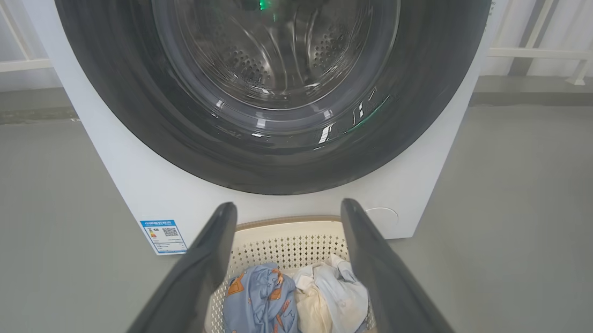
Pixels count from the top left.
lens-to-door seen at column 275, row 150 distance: 40 centimetres
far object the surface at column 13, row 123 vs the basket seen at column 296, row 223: the surface at column 13, row 123
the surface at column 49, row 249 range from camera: 60 centimetres
